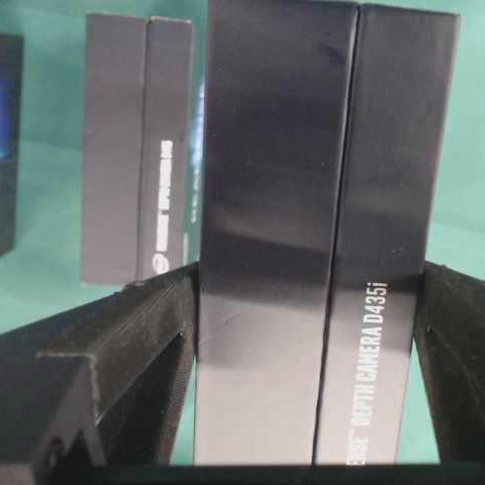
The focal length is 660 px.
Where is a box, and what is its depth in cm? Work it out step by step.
Location: (6, 47)
Opposite edges: (6, 34), (6, 251)
Apparent size = 251 - 34 = 217 px
Actual size ≈ 14.3 cm
Depth = focal length * actual size / apparent size = 660 * 14.3 / 217 = 43.5 cm
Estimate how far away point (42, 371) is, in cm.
8.7
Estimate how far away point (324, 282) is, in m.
0.147
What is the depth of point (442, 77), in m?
0.134
